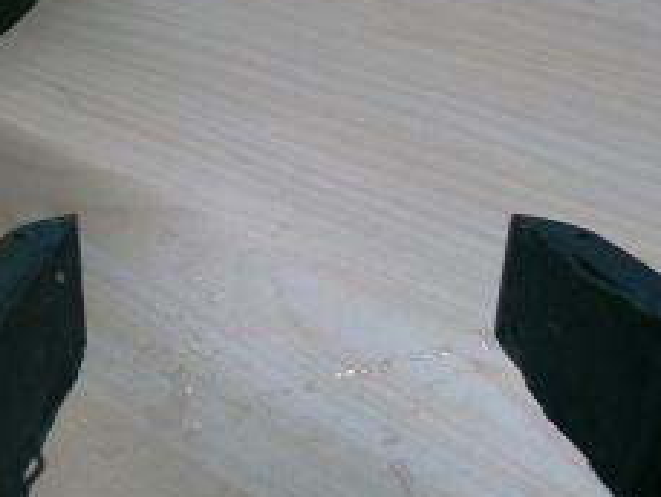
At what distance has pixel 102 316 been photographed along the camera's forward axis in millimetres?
201

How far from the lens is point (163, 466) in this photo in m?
0.175

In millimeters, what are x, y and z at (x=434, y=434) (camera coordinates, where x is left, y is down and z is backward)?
(-29, 54, -191)

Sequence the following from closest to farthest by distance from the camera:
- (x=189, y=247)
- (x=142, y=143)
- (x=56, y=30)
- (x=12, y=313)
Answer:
(x=12, y=313) → (x=189, y=247) → (x=142, y=143) → (x=56, y=30)

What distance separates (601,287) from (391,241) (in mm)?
152

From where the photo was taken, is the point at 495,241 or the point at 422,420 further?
the point at 495,241

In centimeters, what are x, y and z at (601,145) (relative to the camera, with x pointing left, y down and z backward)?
(-11.1, -4.3, -27.6)

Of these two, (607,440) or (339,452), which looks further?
(339,452)

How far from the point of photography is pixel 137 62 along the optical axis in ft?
0.935

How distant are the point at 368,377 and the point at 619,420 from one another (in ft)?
0.403

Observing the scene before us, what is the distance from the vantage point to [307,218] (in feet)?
0.774

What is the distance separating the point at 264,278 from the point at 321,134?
78mm

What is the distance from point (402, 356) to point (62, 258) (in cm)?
13.9

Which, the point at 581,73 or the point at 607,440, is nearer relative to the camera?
the point at 607,440

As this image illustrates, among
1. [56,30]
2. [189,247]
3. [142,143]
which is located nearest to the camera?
[189,247]

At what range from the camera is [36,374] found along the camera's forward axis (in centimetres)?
7.4

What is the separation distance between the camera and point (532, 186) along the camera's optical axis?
0.258 meters

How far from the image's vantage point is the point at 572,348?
0.287 ft

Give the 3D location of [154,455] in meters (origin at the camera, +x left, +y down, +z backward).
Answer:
(0.050, 0.059, -0.177)

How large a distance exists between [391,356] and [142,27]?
0.209m

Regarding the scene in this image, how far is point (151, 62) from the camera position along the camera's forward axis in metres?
0.286

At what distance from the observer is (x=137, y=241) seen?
221 millimetres

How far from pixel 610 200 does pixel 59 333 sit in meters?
0.228
